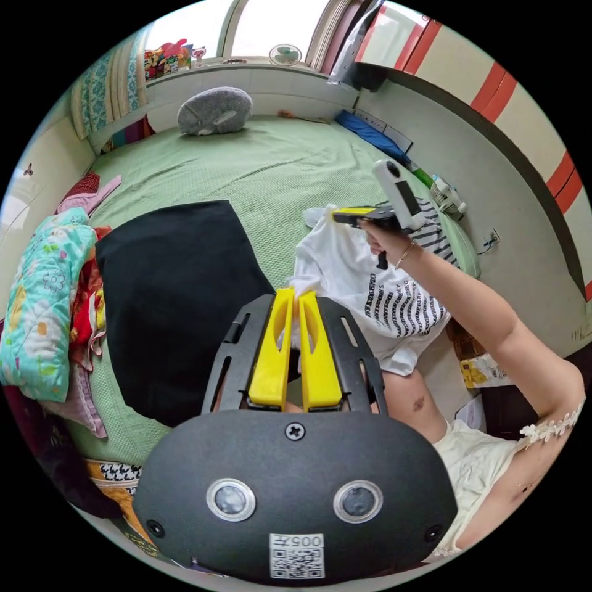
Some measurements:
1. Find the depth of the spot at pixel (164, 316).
0.236 meters
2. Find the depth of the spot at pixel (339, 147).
0.925 meters
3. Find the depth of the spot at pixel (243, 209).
0.508 meters
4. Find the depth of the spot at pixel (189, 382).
0.242 meters
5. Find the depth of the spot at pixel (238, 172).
0.601 meters
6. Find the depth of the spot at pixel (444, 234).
0.658 meters
